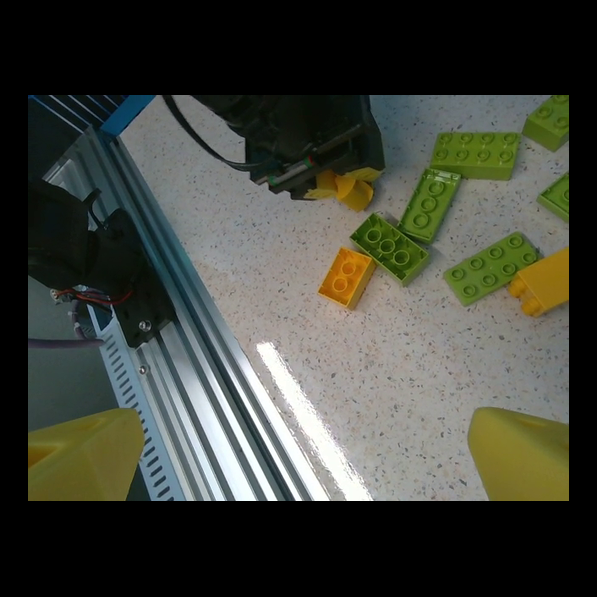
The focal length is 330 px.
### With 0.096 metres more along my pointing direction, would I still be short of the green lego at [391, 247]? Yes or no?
Yes

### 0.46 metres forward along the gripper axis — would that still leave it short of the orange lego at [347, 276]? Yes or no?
No

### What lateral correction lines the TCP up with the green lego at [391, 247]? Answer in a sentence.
For the fingers to line up with the green lego at [391, 247], the hand should shift 0.078 metres to the right.

